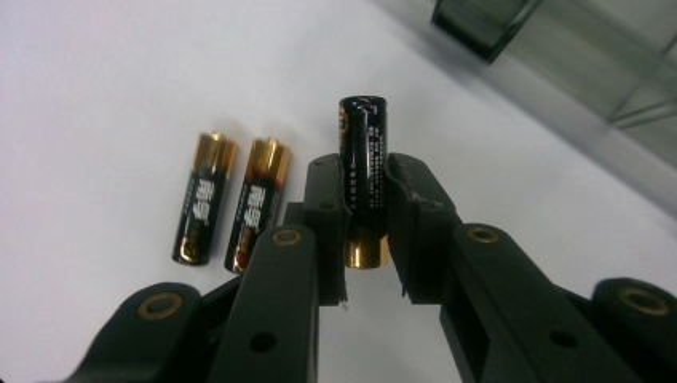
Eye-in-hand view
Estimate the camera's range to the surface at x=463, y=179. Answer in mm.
127 millimetres
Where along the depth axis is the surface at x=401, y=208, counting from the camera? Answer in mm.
88 millimetres
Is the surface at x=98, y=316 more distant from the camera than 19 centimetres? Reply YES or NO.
NO
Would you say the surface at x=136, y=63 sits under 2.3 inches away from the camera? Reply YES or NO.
NO
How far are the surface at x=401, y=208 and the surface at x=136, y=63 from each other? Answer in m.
0.126 metres
